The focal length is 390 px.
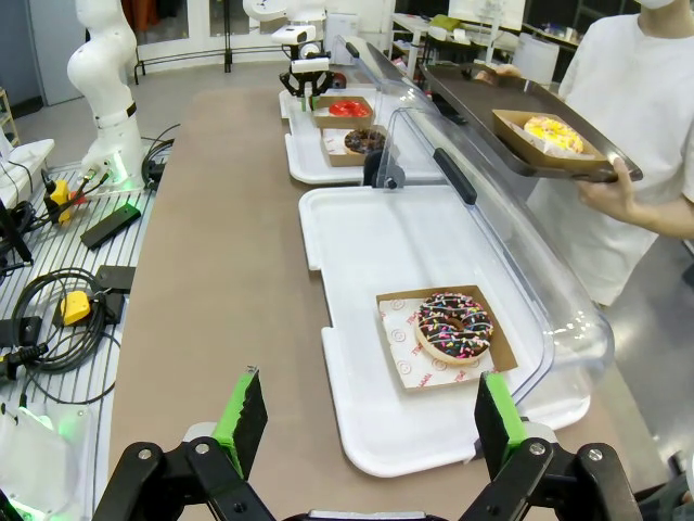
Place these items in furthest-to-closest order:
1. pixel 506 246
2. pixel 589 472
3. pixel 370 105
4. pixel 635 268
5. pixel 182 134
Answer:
1. pixel 635 268
2. pixel 370 105
3. pixel 182 134
4. pixel 506 246
5. pixel 589 472

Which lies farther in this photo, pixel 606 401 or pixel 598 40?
pixel 606 401

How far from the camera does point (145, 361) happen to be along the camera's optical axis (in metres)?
0.419

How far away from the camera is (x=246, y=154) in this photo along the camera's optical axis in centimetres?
75.7

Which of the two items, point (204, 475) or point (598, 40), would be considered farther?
point (598, 40)

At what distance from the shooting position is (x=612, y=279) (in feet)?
2.270

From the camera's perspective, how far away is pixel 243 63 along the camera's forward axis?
3949mm

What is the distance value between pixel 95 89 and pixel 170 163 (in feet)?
0.952

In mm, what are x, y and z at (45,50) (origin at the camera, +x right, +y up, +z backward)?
(-3286, 2372, -2836)

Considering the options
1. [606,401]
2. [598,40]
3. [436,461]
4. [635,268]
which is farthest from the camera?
[635,268]

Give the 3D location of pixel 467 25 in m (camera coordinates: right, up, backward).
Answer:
(0.915, 1.855, -2.502)

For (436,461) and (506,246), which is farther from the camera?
(436,461)

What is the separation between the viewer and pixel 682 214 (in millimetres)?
458

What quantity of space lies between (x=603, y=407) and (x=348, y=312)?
0.356m

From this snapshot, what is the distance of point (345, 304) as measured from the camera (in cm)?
49.7

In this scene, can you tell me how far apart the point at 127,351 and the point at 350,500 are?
0.315 metres

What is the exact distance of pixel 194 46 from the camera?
3.778 meters

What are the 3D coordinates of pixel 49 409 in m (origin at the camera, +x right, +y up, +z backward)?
(-0.480, -0.226, -0.473)

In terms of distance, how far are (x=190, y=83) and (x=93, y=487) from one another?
156.85 inches

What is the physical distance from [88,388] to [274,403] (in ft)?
1.219

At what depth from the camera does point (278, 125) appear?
859 millimetres

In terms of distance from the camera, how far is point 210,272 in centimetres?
52.8
